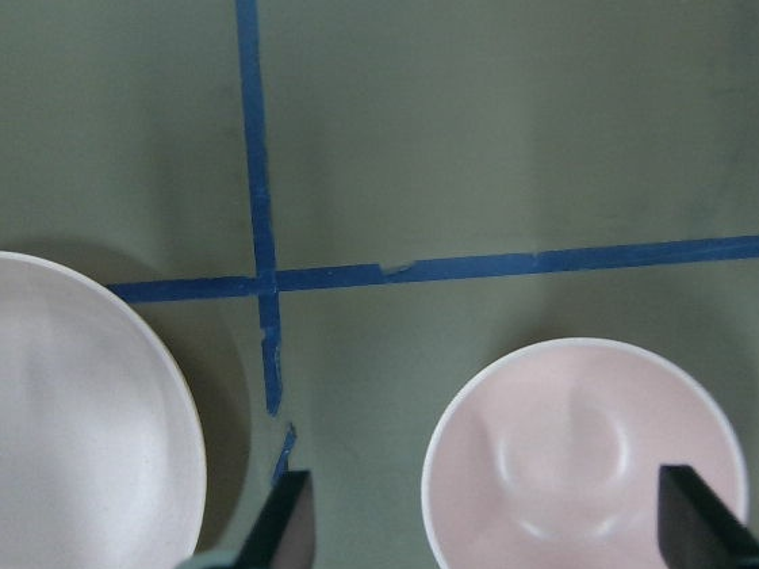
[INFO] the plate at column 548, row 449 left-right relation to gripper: right
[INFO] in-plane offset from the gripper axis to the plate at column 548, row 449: right by 3.8 cm, down by 4.1 cm
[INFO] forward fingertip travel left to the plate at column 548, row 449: 12.3 cm
